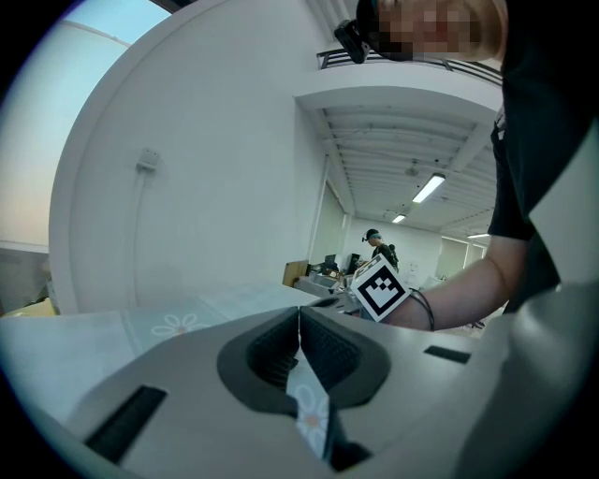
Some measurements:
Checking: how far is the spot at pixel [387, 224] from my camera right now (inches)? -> Somewhere near 171.0 in.
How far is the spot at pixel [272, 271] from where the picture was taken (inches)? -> 53.1 in, roughly.
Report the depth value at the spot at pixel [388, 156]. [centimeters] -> That's 184.4 cm.
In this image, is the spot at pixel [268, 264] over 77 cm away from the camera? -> Yes.
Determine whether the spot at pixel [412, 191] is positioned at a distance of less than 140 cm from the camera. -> No.
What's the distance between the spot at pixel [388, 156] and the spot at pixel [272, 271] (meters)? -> Around 2.395 m.
